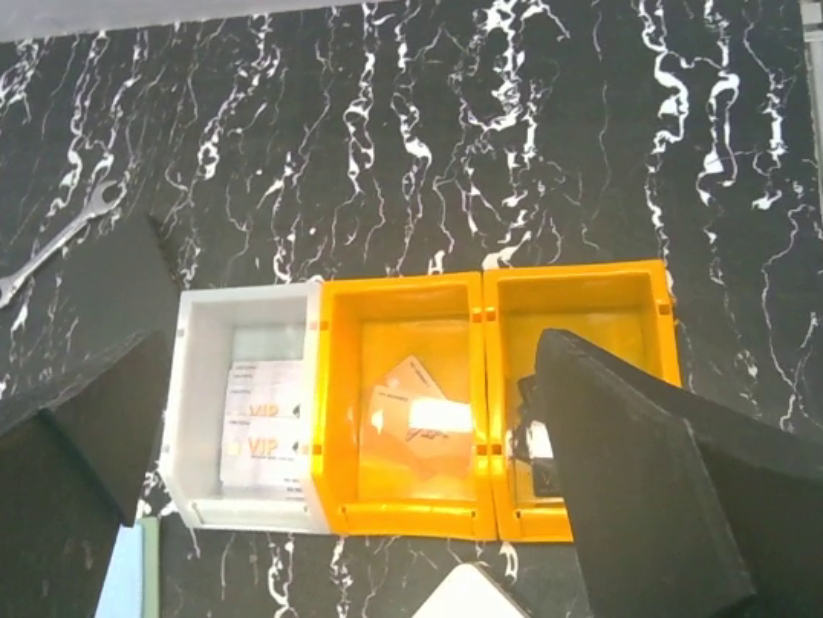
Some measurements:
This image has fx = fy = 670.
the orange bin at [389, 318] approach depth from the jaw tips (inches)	9
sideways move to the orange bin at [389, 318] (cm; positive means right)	3
